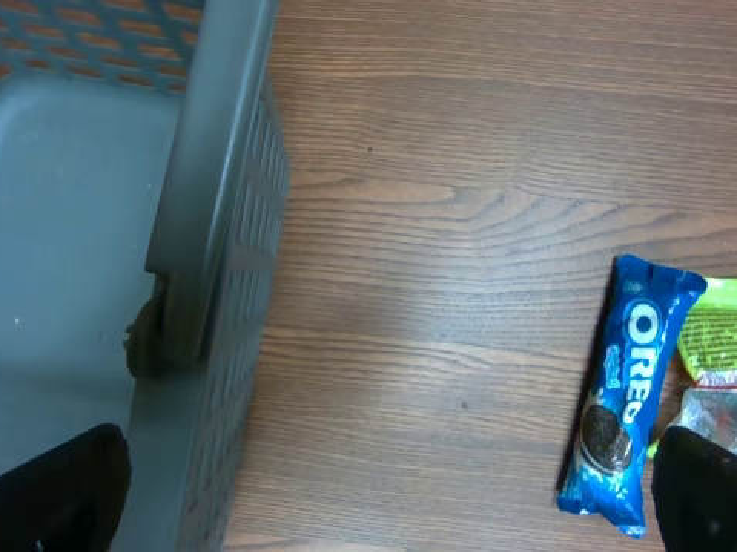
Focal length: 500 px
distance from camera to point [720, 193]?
0.390m

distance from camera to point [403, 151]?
0.392m

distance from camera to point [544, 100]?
0.393m

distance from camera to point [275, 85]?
0.393m

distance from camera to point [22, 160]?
0.390m

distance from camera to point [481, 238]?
0.390m

